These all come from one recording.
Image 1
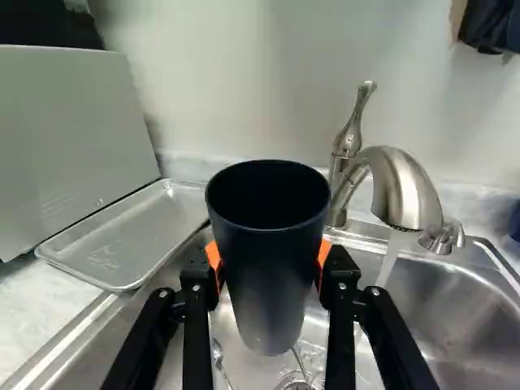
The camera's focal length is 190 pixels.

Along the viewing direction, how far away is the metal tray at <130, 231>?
Around 402 mm
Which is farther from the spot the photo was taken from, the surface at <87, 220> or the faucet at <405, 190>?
The surface at <87, 220>
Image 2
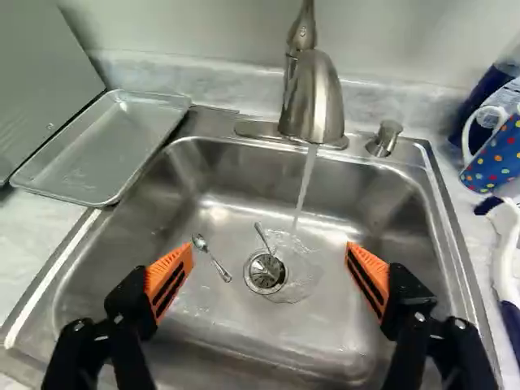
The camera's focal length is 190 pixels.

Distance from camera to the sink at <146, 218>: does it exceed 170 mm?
Yes
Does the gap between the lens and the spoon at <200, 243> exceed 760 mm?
No
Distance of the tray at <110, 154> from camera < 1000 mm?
Yes
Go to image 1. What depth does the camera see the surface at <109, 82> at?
Around 387 mm
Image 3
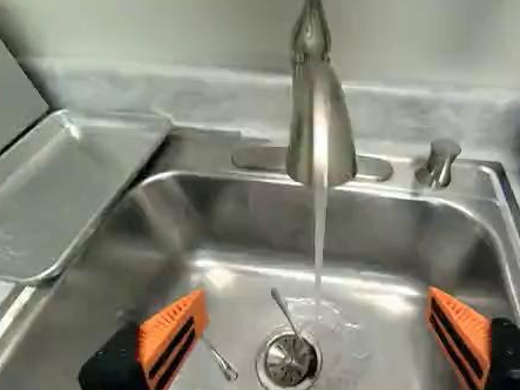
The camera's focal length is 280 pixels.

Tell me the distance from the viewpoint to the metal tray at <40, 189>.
Around 496 mm
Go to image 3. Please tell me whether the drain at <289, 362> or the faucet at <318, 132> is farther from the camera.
The drain
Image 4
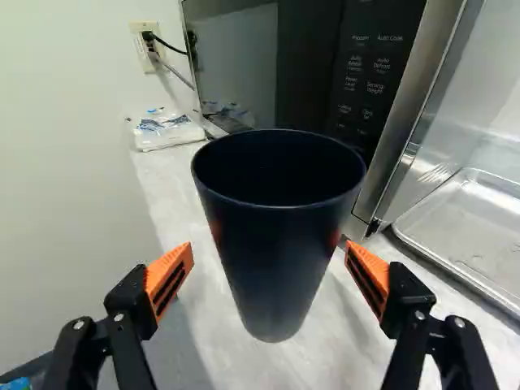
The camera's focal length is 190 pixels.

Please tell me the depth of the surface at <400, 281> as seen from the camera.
Around 115 mm
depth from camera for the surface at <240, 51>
Around 279 mm
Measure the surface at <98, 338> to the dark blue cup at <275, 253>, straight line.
Around 107 mm
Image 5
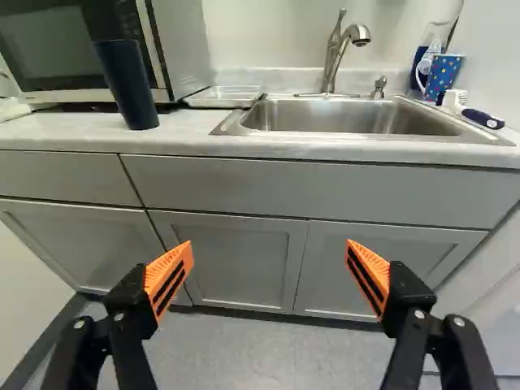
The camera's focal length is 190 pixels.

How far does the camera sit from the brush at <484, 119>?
Around 460 mm
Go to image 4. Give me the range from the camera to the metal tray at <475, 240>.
Around 272 mm
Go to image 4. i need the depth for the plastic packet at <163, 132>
Around 508 mm
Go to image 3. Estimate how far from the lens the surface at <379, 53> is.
Around 418 mm
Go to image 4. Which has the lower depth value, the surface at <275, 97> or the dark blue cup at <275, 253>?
The dark blue cup at <275, 253>
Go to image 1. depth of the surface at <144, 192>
Around 505 mm
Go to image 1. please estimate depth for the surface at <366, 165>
Around 237 mm
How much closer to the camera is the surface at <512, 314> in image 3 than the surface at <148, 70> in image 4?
268 mm
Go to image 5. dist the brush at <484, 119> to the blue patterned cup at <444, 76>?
Around 275 mm
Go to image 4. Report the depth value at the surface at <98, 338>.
Around 100 mm
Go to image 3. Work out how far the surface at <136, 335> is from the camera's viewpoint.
Around 133 mm
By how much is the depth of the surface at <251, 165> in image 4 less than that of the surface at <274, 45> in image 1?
236 mm
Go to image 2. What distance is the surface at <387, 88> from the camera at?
Around 398 mm
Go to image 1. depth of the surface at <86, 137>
Around 367 mm
